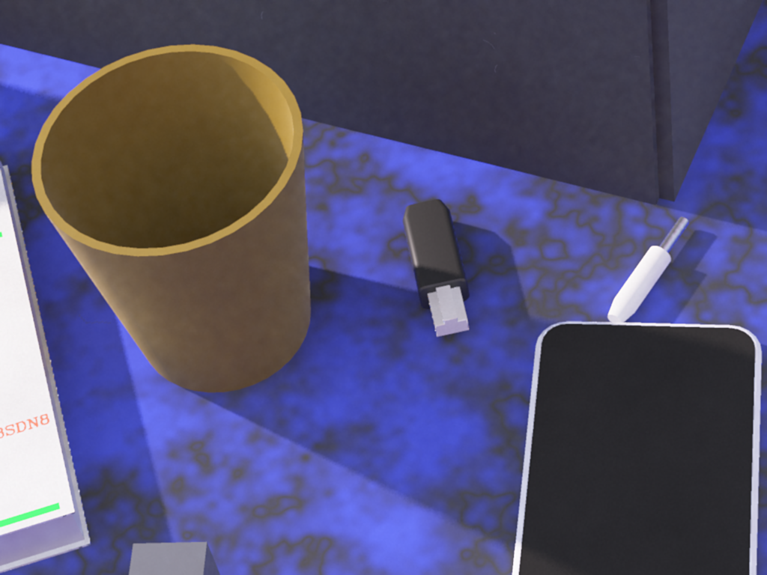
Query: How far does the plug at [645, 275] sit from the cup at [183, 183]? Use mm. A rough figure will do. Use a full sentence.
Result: In the real scene, the cup at [183, 183] and the plug at [645, 275] are separated by 168 mm, point to point.
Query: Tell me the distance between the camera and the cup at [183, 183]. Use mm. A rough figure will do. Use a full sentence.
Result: The image puts the cup at [183, 183] at a depth of 741 mm.
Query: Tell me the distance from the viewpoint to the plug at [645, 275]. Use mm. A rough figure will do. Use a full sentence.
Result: The camera sees the plug at [645, 275] at a depth of 729 mm.
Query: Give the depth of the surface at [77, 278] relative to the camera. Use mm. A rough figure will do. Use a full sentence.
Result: The z-distance from the camera to the surface at [77, 278] is 774 mm.
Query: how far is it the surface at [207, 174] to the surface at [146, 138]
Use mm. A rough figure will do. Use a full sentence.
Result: Between the surface at [207, 174] and the surface at [146, 138], the distance is 29 mm.
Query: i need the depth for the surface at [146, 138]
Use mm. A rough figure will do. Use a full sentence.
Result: The camera is separated from the surface at [146, 138] by 722 mm.
